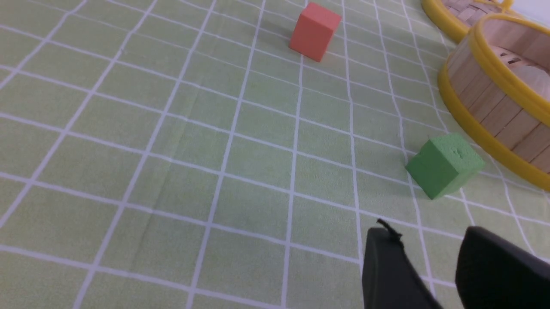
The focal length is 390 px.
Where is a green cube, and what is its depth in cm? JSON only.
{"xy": [445, 163], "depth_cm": 28.3}
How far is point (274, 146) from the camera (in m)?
0.28
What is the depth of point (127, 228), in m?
0.21
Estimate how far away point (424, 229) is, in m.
0.28
